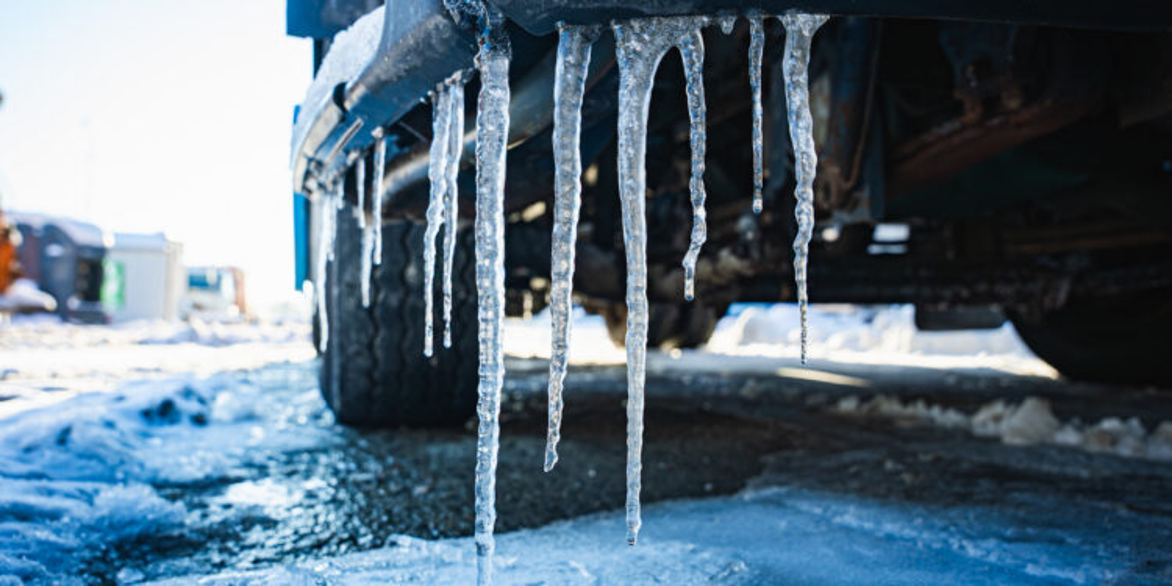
Q: Give me the range from the camera to the ice chunk at 633,205.
A: 2.7 feet
Q: The black rubber tire at 396,333 is how far from the camera?
A: 5.1 feet
Q: Any idea how far the ice chunk at 633,205 is from the black rubber tire at 396,333?
A: 2.9 feet
Q: Could you tell me how far apart the spot at 852,99 and the spot at 886,110 really are?
A: 0.5 feet
Q: By how much does the camera's distance to the spot at 886,110 exceed its distance to the spot at 483,36?
A: 2.2 feet
Q: How far is the spot at 368,408 from me, looking through this camera?
A: 5.2 feet
